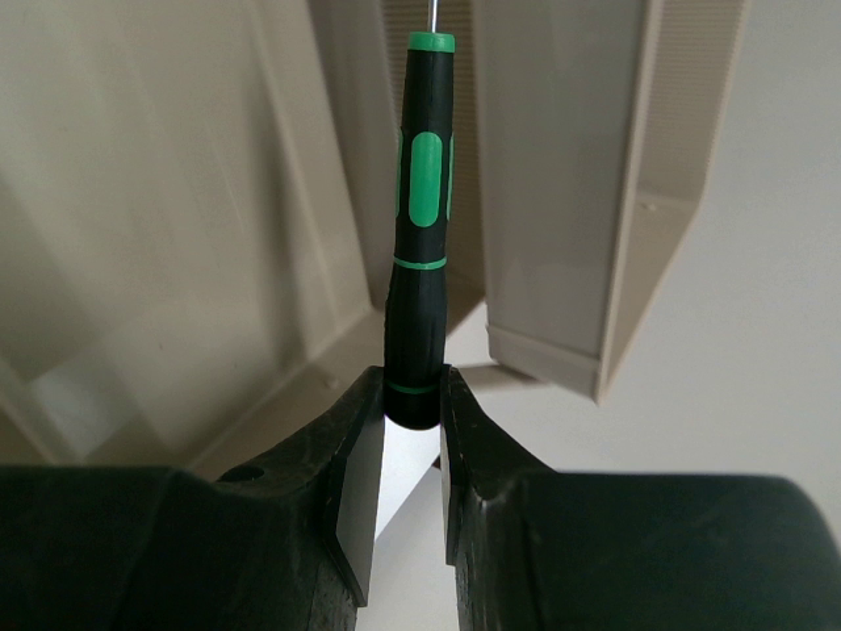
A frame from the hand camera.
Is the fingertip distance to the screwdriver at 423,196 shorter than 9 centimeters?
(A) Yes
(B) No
(A)

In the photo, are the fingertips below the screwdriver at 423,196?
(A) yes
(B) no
(A)

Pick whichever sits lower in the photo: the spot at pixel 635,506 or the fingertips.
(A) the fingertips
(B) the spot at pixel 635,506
(B)

